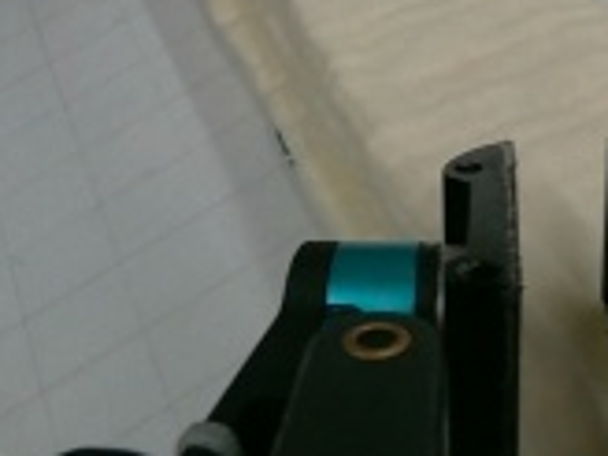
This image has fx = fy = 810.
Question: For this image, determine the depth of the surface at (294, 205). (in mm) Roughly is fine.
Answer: The range from the camera to the surface at (294, 205) is 186 mm.

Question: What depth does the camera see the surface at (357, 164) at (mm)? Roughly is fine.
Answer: The depth at the surface at (357, 164) is 177 mm.

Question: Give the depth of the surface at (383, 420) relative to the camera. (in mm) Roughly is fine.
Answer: The camera is separated from the surface at (383, 420) by 58 mm.

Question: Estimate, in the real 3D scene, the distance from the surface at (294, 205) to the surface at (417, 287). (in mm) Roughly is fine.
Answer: A string stretched from the surface at (294, 205) to the surface at (417, 287) would measure 108 mm.

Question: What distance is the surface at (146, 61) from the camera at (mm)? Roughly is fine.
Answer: The image puts the surface at (146, 61) at a depth of 230 mm.

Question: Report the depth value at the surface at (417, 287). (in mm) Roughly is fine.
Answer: The distance between the lens and the surface at (417, 287) is 79 mm.

